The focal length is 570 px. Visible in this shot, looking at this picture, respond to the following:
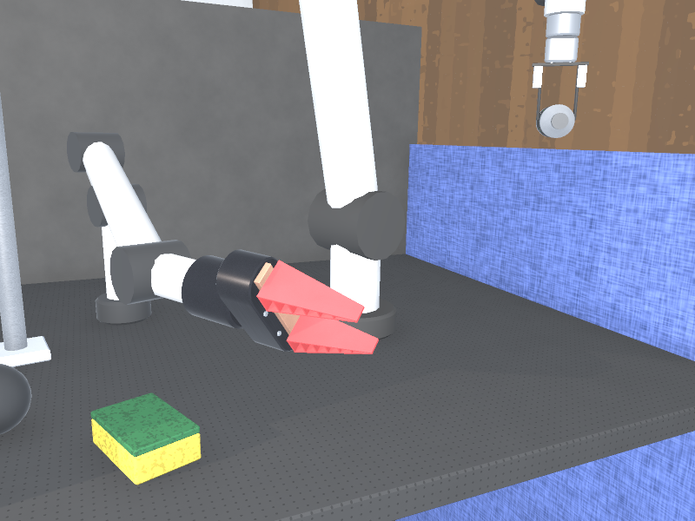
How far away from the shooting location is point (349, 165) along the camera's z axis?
75.1 cm

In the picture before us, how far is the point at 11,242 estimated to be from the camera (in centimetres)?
68.0

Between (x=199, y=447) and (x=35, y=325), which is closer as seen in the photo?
(x=199, y=447)

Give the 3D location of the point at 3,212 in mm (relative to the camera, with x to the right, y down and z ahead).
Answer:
(-402, -56, 668)

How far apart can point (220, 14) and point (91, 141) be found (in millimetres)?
426

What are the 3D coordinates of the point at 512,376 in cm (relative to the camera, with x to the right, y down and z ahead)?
(19.9, 13.9, 68.7)

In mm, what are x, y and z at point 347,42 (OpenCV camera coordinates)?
(1, -268, 705)

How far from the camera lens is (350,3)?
696 millimetres

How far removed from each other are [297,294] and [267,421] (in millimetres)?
164

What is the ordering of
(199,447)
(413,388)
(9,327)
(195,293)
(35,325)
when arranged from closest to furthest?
(199,447)
(195,293)
(413,388)
(9,327)
(35,325)

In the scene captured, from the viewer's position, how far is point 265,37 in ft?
3.798

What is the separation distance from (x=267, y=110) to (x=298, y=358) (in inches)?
25.21

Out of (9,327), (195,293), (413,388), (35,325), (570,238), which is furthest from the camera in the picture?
(570,238)

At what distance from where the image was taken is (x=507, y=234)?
3.464ft

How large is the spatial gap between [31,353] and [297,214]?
0.664 meters

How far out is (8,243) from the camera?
677 millimetres

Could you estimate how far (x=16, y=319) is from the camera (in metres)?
0.697

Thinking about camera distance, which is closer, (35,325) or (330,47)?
(330,47)

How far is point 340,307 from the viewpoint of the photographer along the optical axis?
470mm

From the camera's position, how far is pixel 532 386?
659 millimetres

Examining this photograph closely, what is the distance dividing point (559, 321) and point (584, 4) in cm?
60.8

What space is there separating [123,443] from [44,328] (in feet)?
1.456

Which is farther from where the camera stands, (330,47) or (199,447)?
(330,47)
